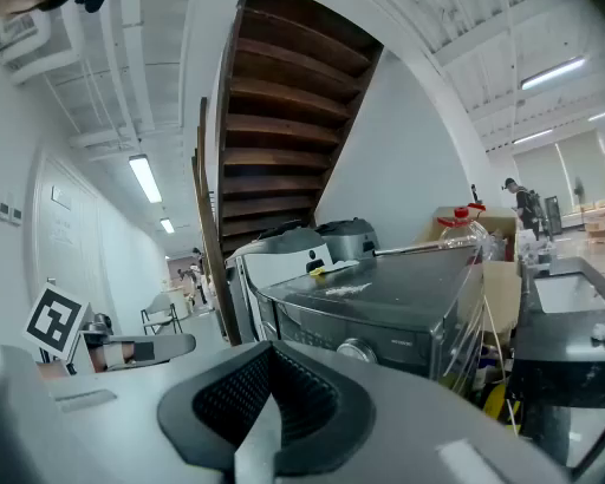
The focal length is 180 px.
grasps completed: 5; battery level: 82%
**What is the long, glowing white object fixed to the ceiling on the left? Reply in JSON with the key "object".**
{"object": "ceiling light"}

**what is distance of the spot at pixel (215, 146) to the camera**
117 cm

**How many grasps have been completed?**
5 grasps have been completed.

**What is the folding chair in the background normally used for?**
It is normally used for sitting on.

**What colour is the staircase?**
Dark brown

